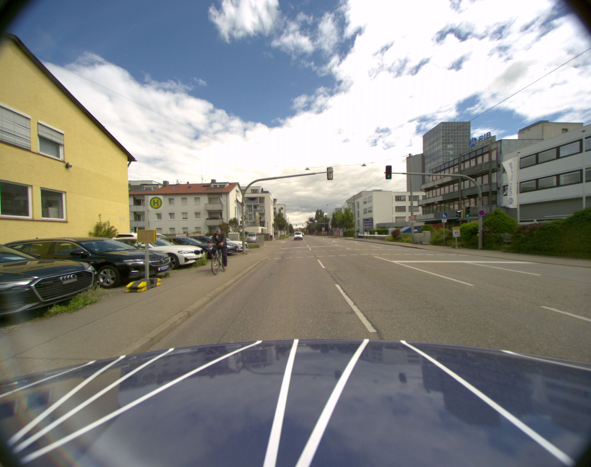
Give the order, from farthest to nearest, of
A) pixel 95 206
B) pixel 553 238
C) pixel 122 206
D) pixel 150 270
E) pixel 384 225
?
1. pixel 384 225
2. pixel 122 206
3. pixel 95 206
4. pixel 553 238
5. pixel 150 270

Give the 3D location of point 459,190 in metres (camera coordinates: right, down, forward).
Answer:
(30.79, -8.49, 39.32)

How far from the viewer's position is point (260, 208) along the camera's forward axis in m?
74.1

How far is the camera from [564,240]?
10682 mm

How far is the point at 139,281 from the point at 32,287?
239 cm

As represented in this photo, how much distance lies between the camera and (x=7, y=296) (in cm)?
342

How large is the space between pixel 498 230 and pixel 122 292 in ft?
68.6

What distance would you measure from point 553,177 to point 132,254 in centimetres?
4432

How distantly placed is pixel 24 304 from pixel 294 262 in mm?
9673

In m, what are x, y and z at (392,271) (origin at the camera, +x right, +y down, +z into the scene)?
(3.94, 1.47, 8.57)

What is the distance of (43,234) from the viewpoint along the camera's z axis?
10579 mm

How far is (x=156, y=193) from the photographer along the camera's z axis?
3667 cm

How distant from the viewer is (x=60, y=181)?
1143 cm

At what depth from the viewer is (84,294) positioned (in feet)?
14.2

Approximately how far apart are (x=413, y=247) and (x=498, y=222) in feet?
22.3

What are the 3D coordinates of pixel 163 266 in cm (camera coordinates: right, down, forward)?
(-433, 100, 676)

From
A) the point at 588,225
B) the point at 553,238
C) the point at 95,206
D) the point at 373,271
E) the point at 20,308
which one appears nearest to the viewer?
the point at 20,308

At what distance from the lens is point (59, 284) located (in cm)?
396

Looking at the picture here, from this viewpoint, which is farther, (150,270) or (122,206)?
(122,206)

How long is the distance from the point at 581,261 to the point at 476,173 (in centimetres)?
3330

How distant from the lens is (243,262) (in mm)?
11603

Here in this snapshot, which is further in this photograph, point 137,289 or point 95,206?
point 95,206
